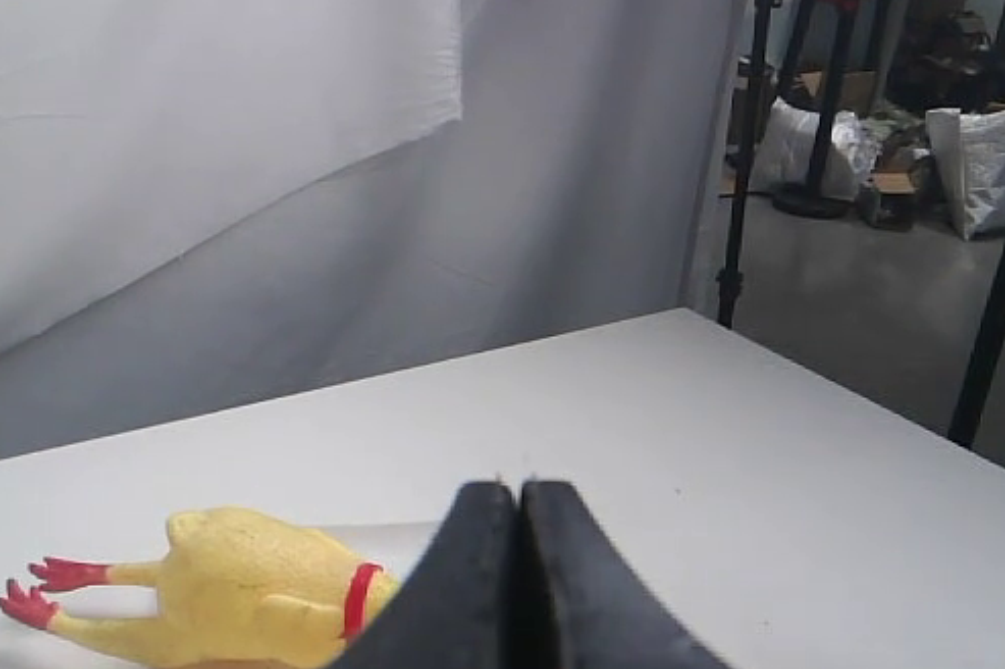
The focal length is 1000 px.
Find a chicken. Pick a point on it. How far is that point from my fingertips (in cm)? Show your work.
Where the fingertips would meet: at (522, 596), depth ~ 12.0 cm
Chicken: at (251, 586), depth ~ 55.6 cm
Forward = object depth - fingertip depth = 55.6 - 12.0 = 43.6 cm
Right of the fingertips ~ -14.3 cm
Down from the fingertips ~ 11.0 cm
Total distance = sqrt(forward**2 + right**2 + down**2) = sqrt(43.6**2 + (-14.3)**2 + 11.0**2) = 47.2 cm
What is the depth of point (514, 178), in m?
1.258
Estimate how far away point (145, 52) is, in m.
0.944
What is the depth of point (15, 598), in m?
0.600
